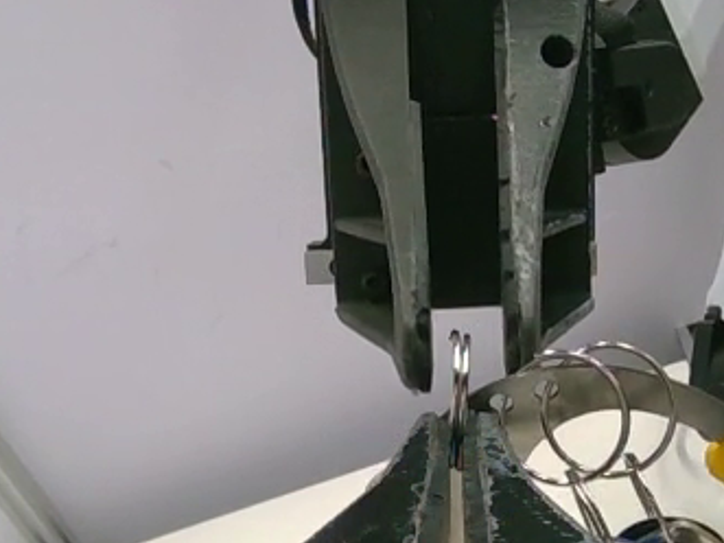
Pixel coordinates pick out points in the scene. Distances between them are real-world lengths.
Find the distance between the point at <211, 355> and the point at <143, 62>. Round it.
approximately 0.28m
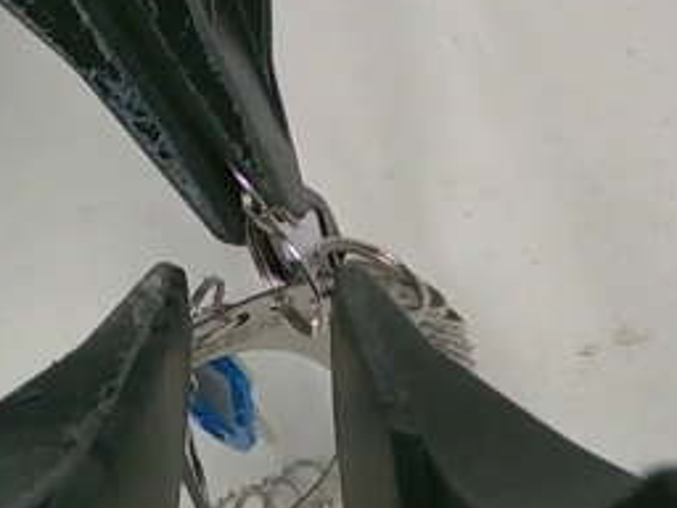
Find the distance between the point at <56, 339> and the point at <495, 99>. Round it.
approximately 0.17m
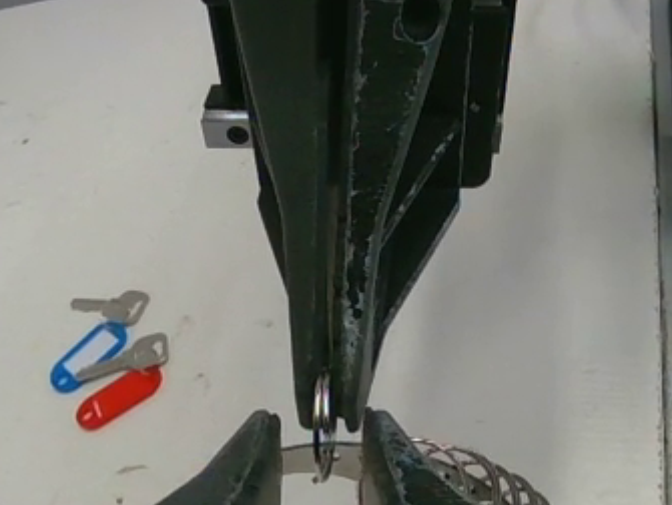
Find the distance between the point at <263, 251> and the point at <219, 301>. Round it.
approximately 0.04m
